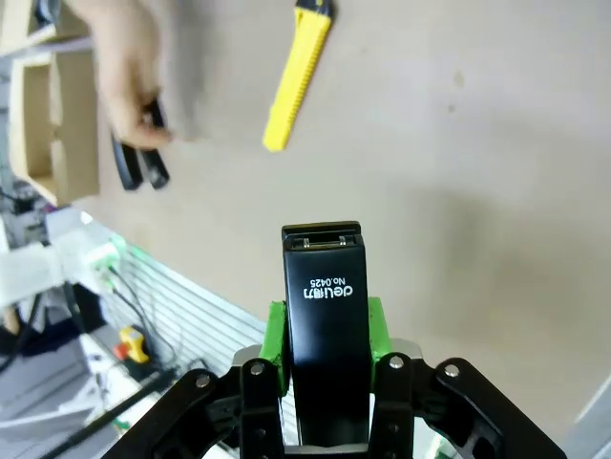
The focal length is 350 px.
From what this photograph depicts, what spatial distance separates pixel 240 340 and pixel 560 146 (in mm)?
613

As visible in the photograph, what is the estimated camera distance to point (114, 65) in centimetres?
24.1

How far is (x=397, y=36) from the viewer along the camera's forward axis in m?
0.229

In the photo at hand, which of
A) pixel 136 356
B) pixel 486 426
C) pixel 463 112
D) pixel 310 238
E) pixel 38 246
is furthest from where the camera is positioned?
pixel 136 356

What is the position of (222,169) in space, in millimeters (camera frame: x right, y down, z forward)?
(-88, -70, 358)

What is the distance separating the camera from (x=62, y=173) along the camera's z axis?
440mm

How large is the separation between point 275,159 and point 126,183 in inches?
7.65

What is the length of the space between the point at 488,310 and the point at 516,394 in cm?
9.7

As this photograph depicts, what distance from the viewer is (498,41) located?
0.193 m

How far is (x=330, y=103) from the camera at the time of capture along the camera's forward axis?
276 mm

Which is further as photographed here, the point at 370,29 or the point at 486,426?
the point at 370,29

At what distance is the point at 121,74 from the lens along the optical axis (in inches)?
9.77

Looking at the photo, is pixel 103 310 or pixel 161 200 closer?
pixel 161 200

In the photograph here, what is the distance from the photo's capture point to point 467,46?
20.6 cm

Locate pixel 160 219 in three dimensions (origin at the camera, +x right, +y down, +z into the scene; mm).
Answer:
(-195, -22, 443)

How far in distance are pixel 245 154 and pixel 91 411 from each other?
0.900 meters

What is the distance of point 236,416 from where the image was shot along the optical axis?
10.1cm
